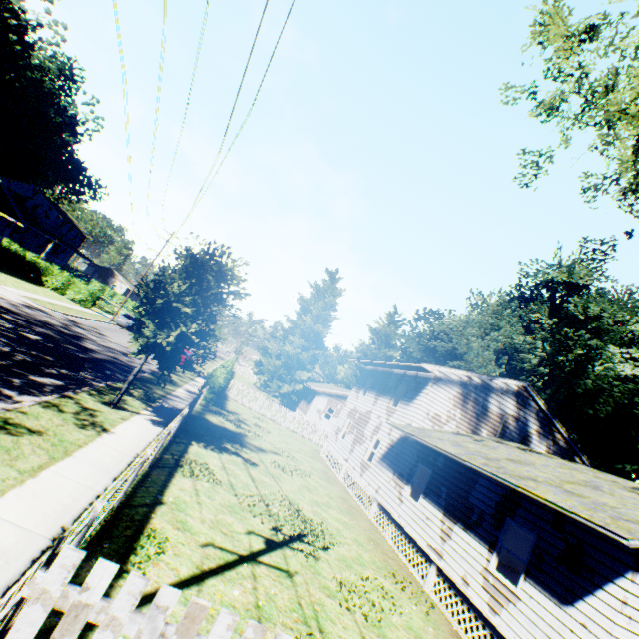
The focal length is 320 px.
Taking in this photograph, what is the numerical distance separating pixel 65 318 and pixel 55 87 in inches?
2602

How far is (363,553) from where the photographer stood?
11.3 m

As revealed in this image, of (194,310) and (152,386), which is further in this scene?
(152,386)

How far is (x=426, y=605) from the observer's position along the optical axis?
32.6 feet

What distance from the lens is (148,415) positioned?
12711 mm

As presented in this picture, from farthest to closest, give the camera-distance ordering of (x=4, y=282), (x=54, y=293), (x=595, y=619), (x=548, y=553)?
1. (x=54, y=293)
2. (x=4, y=282)
3. (x=548, y=553)
4. (x=595, y=619)

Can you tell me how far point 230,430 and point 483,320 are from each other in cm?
3112

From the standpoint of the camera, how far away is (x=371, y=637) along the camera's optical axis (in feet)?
23.3

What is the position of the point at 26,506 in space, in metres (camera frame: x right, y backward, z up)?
(-4.91, -5.35, -3.14)

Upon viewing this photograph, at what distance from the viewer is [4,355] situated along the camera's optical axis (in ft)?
36.3

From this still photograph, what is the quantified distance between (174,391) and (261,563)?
44.9 feet

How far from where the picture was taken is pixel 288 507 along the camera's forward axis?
454 inches

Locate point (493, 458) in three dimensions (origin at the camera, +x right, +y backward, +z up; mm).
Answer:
(6420, -11773, -5132)

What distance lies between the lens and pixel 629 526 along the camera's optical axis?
22.7 feet

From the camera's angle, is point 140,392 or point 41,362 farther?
point 140,392

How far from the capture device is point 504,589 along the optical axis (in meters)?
8.88

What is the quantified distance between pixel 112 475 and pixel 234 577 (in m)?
3.64

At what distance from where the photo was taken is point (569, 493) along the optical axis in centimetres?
875

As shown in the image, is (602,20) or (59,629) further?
(602,20)

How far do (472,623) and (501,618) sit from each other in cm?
108

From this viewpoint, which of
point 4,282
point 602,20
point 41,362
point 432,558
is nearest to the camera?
point 432,558

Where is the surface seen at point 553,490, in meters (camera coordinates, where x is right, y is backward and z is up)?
(6.43, -8.77, -4.70)

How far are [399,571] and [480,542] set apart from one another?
10.8 feet
